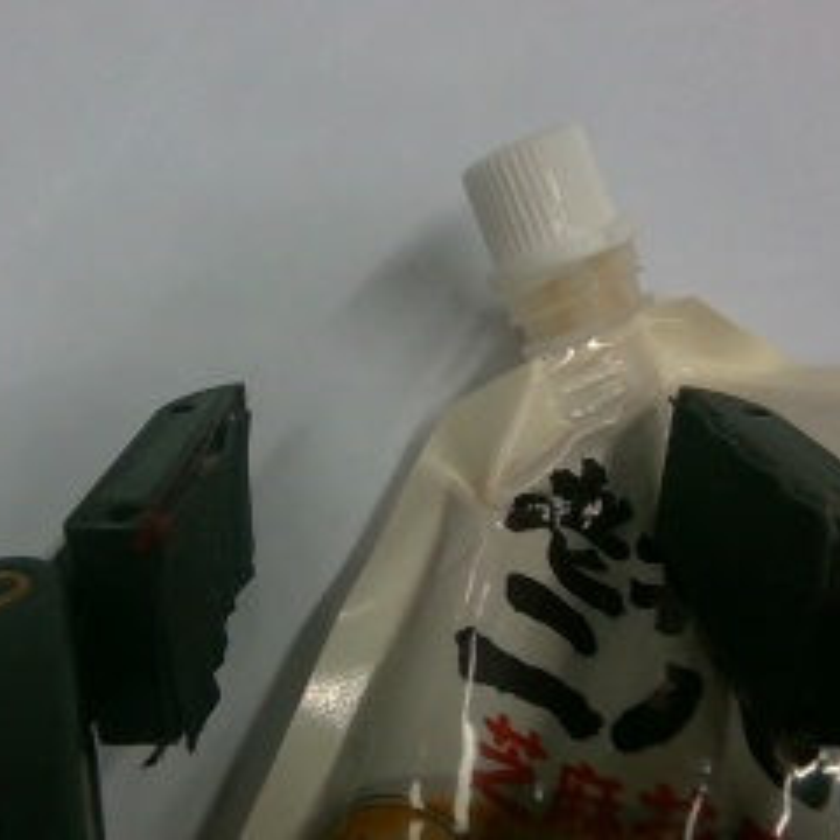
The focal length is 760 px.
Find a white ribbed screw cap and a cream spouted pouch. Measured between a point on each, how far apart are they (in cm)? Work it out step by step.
White ribbed screw cap: pixel (551, 222), depth ≈ 10.1 cm
Cream spouted pouch: pixel (516, 712), depth ≈ 8.3 cm
Difference in the image plane ≈ 5.9 cm
Depth difference = 10.1 − 8.3 = 1.8 cm
Total distance = √(difference in the image plane² + depth difference²) = √(5.9² + 1.8²) = 6.2 cm
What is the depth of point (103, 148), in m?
0.132
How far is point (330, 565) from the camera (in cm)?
10.6
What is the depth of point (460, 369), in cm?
11.9
